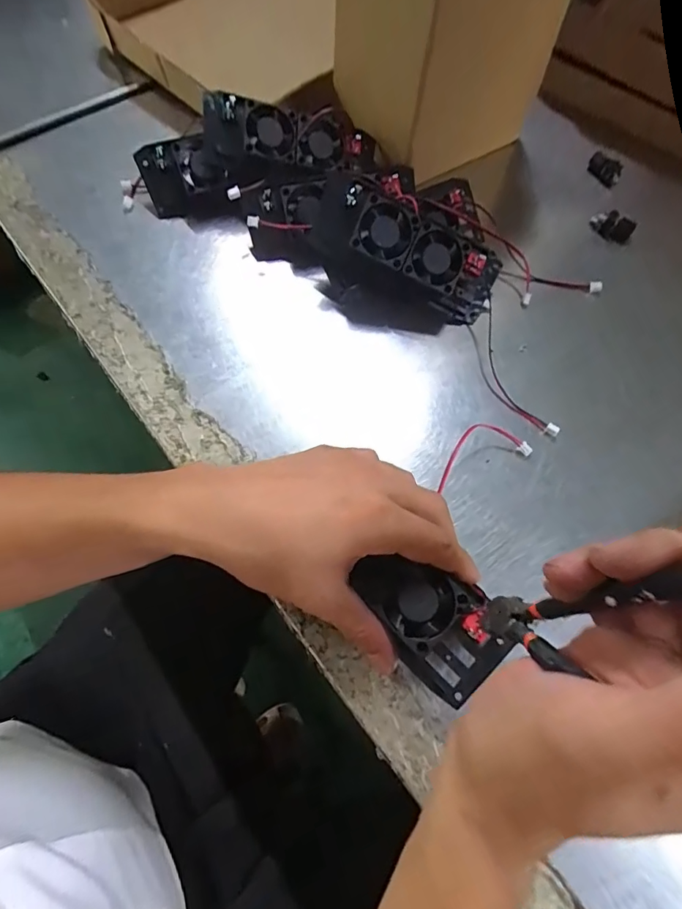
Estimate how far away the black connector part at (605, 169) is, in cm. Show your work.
Opposite edges: (588, 161), (619, 178)
Actual size ≈ 3.2 cm
Size in the image = √((619 − 588)² + (178 − 161)²) = 35 px
Focal length ≈ 470 px
Depth = focal length × actual size / size in the image = 470 × 3.2 / 35 = 43.0 cm
